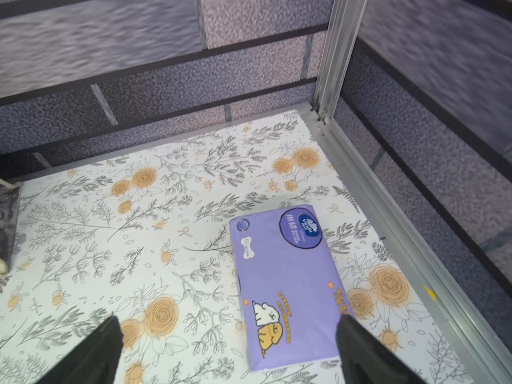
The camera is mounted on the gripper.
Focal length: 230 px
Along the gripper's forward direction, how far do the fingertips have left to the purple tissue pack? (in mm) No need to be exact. 92 mm.
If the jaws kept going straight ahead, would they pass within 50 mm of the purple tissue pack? No.
